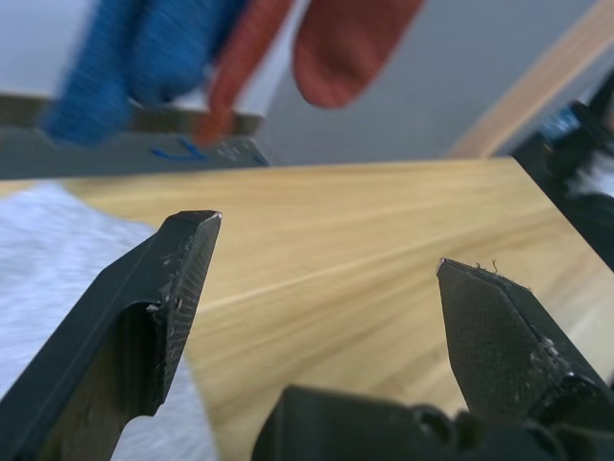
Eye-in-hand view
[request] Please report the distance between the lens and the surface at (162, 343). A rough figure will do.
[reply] About 65 millimeters from the camera.
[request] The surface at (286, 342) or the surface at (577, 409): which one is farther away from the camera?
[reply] The farther one is the surface at (286, 342).
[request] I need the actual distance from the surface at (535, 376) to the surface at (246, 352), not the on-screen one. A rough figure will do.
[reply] They're about 179 millimeters apart.
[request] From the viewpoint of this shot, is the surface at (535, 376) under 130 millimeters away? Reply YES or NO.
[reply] YES
